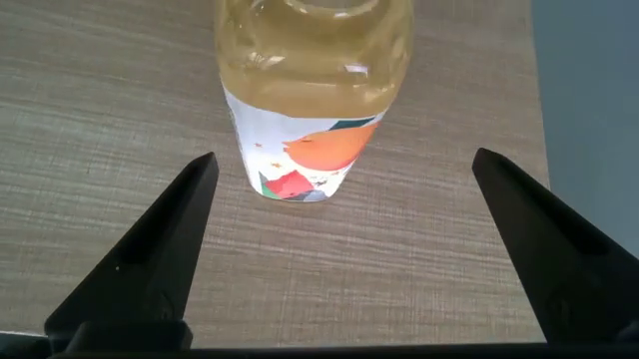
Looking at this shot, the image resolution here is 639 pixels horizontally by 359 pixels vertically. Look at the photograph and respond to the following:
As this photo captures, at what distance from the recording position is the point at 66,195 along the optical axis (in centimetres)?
19.8

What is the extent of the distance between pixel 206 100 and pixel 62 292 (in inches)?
5.65

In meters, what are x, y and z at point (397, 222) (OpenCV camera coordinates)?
(0.055, 0.031, 0.220)

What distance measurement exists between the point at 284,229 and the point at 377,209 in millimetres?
64

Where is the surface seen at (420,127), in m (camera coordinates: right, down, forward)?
(0.077, -0.037, 0.240)

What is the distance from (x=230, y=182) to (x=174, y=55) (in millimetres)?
103

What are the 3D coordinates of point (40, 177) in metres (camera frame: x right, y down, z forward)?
(-0.170, 0.000, 0.199)

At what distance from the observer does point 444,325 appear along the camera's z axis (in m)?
0.208

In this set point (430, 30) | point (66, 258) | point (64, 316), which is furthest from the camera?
point (430, 30)

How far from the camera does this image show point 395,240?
0.217 m

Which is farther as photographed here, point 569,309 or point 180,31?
point 180,31

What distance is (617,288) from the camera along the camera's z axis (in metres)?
0.066

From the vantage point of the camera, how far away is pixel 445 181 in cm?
23.1

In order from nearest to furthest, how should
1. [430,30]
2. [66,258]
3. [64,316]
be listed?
1. [64,316]
2. [66,258]
3. [430,30]

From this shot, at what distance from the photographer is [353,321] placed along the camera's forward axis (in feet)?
0.660

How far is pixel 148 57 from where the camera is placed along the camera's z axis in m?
0.229

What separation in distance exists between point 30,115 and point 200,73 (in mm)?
109

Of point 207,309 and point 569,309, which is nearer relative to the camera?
point 569,309

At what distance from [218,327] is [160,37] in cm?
20.2

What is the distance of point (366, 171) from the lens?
0.226 meters

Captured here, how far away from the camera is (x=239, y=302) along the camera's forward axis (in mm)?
195

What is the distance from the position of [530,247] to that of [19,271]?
249mm
